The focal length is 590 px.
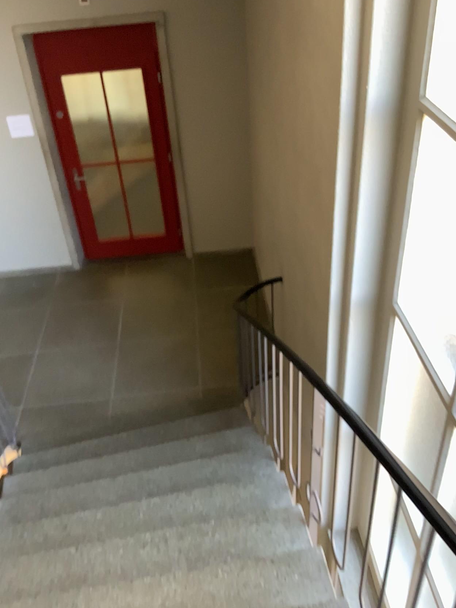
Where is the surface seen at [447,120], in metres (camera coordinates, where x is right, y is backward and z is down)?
(0.70, -1.86, -0.59)

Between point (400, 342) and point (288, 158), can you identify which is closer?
point (400, 342)

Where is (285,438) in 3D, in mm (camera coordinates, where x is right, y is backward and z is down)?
(317, -3264, 737)

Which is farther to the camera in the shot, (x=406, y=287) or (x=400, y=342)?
(x=400, y=342)

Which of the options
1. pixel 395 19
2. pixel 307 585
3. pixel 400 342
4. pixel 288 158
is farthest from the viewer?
pixel 288 158

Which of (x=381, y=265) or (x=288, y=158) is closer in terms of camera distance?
(x=381, y=265)

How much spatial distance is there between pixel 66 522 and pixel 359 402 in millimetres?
1628

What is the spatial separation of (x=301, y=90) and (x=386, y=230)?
807 mm

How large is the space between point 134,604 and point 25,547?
0.76 meters

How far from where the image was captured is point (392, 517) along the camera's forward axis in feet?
7.19

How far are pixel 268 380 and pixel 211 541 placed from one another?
973mm

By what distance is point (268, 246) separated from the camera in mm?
4781

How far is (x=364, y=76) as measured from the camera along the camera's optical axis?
209 cm

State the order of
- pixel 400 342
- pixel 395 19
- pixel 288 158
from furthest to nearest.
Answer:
1. pixel 288 158
2. pixel 400 342
3. pixel 395 19

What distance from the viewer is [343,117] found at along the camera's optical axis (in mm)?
2328

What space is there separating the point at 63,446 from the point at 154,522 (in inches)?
54.1

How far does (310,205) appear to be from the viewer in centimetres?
284

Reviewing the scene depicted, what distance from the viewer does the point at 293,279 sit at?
394 cm

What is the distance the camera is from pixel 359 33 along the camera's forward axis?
204cm

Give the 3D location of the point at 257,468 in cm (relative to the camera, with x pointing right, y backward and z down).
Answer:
(17, -335, 93)

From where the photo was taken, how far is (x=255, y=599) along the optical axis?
7.56 feet

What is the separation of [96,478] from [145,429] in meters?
0.70

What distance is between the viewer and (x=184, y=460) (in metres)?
3.58
